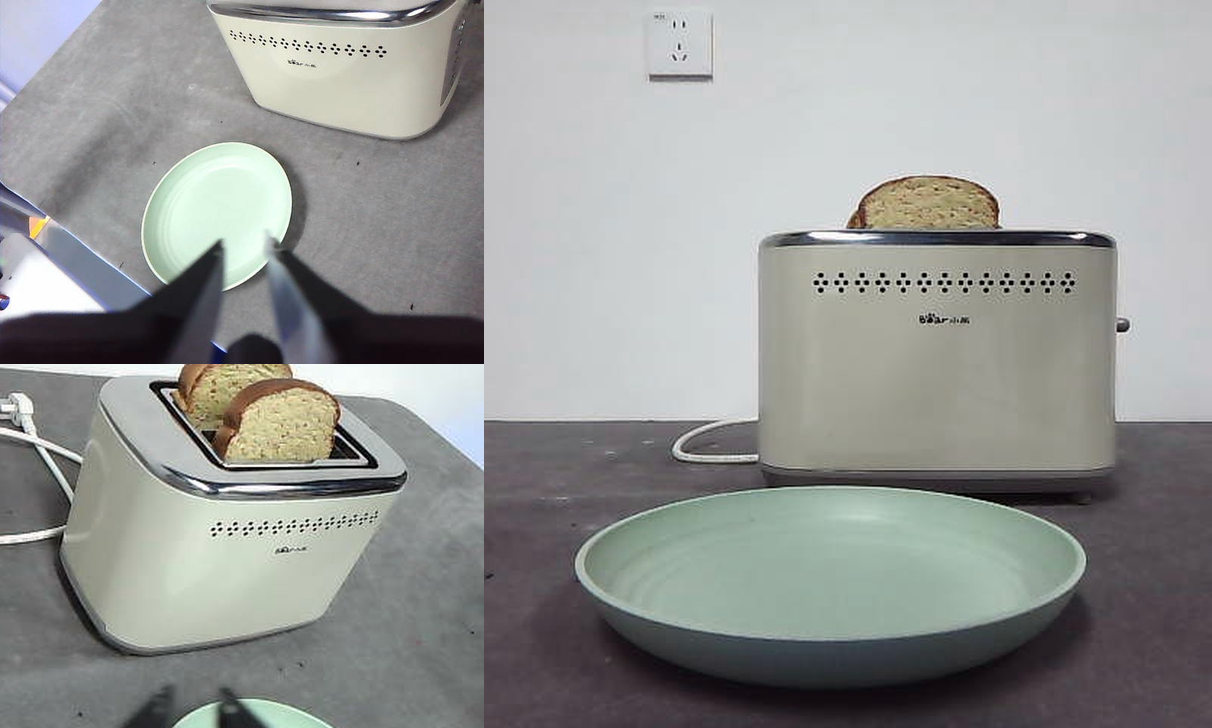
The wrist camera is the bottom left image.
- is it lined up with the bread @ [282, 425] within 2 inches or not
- no
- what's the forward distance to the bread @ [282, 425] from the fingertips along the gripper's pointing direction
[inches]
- 14.7 inches
